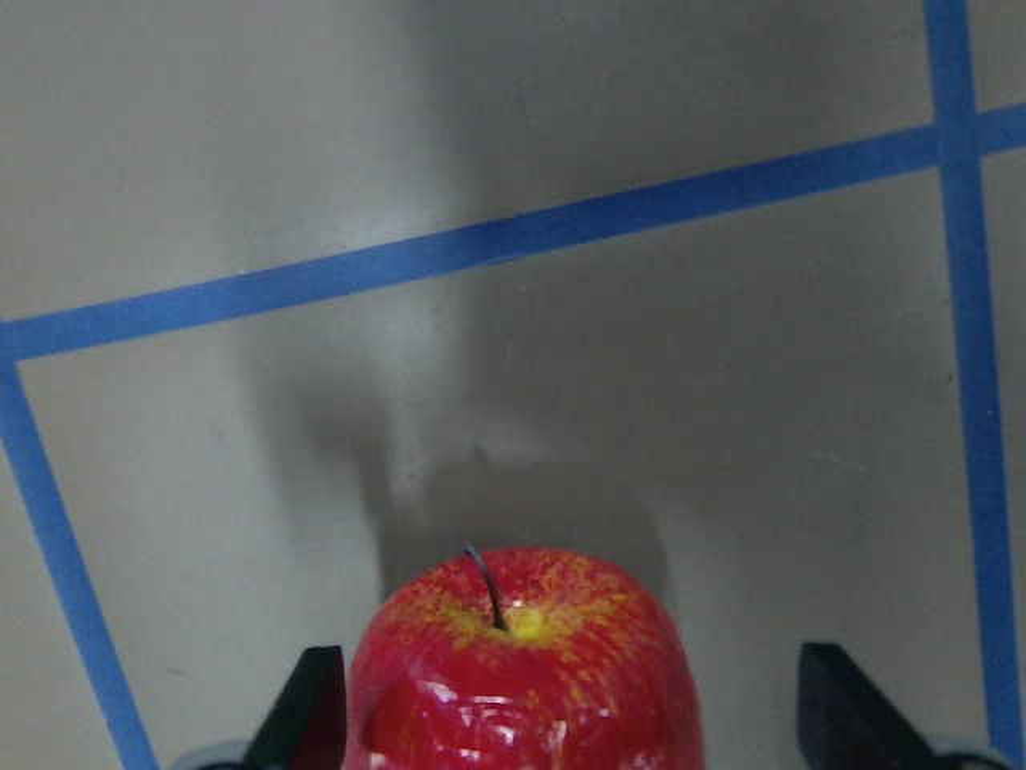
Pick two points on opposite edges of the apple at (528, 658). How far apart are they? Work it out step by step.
True span ≈ 6.9 cm
Endpoints: (353, 658), (685, 658)
Span in the image = 685 - 353 = 332 px
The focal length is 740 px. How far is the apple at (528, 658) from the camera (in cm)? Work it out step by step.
Depth = focal length × true span / span in the image = 740 × 6.9 / 332 = 15.4 cm
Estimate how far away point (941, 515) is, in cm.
19.2
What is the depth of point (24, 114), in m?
0.167
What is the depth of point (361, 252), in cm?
17.5
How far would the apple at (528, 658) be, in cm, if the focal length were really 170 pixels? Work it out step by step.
Depth = focal length × true span / span in the image = 170 × 6.9 / 332 = 3.5 cm
